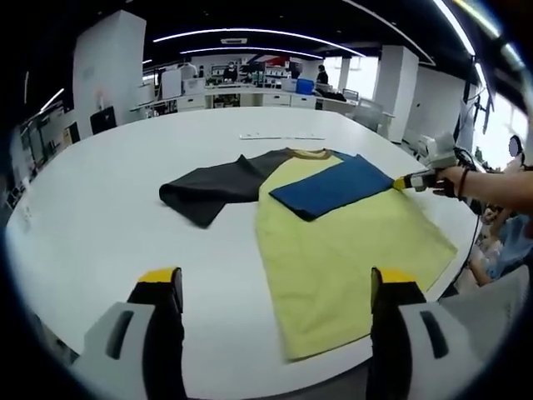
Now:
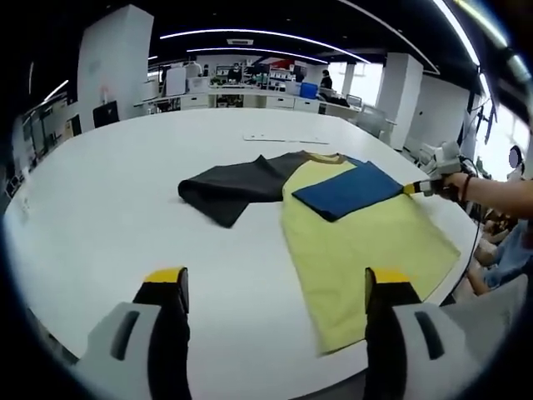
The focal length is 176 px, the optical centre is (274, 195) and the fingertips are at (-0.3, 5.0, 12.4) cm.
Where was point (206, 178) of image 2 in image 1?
[186, 181]
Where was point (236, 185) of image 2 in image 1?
[213, 187]
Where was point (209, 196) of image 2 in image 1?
[187, 198]
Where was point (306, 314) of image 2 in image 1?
[273, 320]
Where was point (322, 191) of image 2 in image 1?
[301, 189]
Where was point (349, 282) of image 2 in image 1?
[327, 285]
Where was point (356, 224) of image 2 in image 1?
[337, 222]
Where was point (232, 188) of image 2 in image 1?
[209, 190]
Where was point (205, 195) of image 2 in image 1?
[183, 198]
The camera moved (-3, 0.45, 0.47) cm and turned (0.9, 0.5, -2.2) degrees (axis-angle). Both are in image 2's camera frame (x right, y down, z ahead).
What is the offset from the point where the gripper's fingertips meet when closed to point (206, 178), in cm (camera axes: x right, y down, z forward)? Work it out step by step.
In image 1: (186, 181)
Lens distortion: too large to triangulate
Depth by eye: about 30.4 cm
Right of the camera: about -12.3 cm
Down from the camera: about -3.1 cm
Offset = (right, down, depth) - fingertips = (-12.3, -3.1, 30.4) - (-0.3, 5.0, 12.4) = (-12.0, -8.1, 18.0) cm
Would closing now pinch that exact spot? no
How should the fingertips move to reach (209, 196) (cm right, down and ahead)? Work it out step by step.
In image 1: (187, 198)
Lens distortion: too large to triangulate
Depth by eye: about 26.5 cm
Right of the camera: about -10.3 cm
Down from the camera: about 0.1 cm
Offset = (right, down, depth) - fingertips = (-10.3, 0.1, 26.5) - (-0.3, 5.0, 12.4) = (-10.0, -4.9, 14.1) cm
Would closing now pinch that exact spot? no
